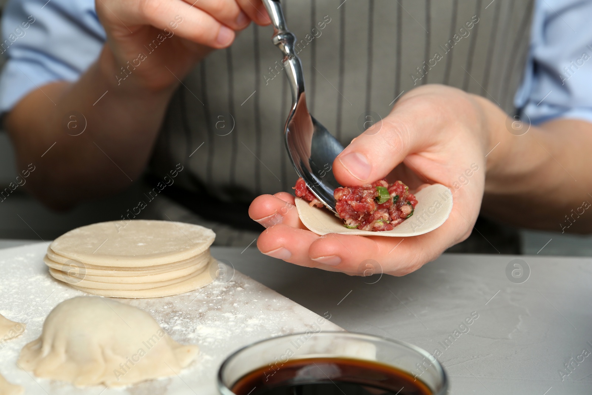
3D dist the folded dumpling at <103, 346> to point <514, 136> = 340 mm
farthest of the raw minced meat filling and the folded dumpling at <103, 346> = the raw minced meat filling
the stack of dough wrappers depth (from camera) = 396 mm
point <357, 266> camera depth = 373 mm
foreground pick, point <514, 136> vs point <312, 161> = point <312, 161>
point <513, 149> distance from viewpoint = 547 mm
